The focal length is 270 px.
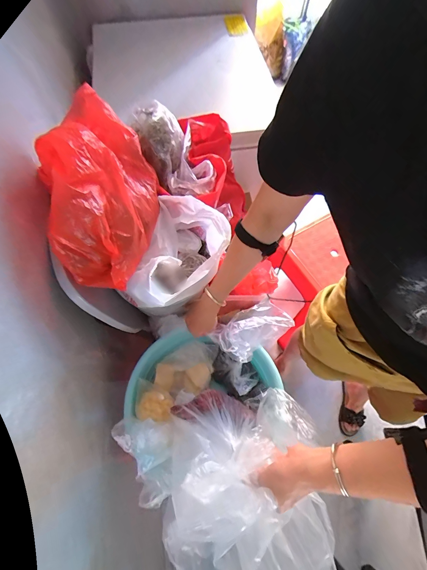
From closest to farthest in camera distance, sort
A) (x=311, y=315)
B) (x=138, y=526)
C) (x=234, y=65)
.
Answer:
(x=311, y=315)
(x=234, y=65)
(x=138, y=526)

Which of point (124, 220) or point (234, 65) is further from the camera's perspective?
point (234, 65)

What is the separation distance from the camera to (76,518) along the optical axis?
1097 mm

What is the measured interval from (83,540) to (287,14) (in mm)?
3040

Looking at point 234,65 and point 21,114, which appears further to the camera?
point 234,65

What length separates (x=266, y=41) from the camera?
5.608ft

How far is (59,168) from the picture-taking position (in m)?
0.38

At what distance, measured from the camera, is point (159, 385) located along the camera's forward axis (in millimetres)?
656

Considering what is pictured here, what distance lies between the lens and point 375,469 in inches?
10.98

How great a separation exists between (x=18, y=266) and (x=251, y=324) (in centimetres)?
49.9

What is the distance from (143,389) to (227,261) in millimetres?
371

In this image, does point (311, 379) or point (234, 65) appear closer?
point (234, 65)

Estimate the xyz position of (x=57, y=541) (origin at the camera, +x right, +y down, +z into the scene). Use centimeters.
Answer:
(-61.4, 100.6, 104.8)

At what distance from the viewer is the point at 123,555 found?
1.11m

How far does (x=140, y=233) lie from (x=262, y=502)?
44.0 cm

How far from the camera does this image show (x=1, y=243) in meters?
0.49

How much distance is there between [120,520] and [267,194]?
4.846 ft

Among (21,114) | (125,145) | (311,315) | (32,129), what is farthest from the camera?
(32,129)

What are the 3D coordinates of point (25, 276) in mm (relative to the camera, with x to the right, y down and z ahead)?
(-403, -19, 574)

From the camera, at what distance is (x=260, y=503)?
0.35m

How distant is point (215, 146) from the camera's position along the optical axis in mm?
634

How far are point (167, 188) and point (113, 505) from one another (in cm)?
136.4

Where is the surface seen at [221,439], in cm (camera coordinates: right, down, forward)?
(1.5, 28.0, 48.5)
